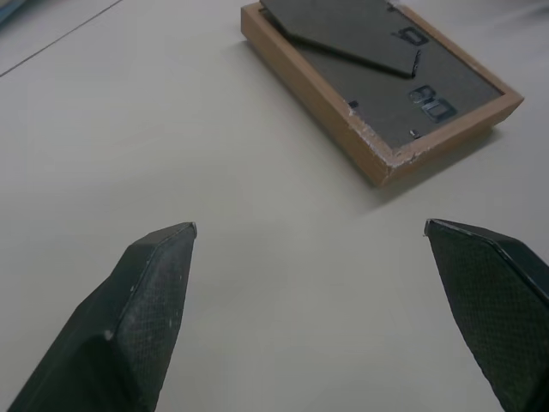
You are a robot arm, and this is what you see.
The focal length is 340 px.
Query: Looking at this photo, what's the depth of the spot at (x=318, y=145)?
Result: The distance between the lens and the spot at (x=318, y=145) is 22.7cm.
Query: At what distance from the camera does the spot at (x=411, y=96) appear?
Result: The distance from the camera to the spot at (x=411, y=96) is 22.0cm.
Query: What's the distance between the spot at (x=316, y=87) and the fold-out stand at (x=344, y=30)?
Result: The distance separating the spot at (x=316, y=87) and the fold-out stand at (x=344, y=30) is roughly 6.5cm.
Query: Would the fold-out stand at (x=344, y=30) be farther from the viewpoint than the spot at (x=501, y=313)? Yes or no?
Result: Yes.
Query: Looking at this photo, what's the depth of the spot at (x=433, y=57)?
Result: The camera is separated from the spot at (x=433, y=57) by 24.4cm.
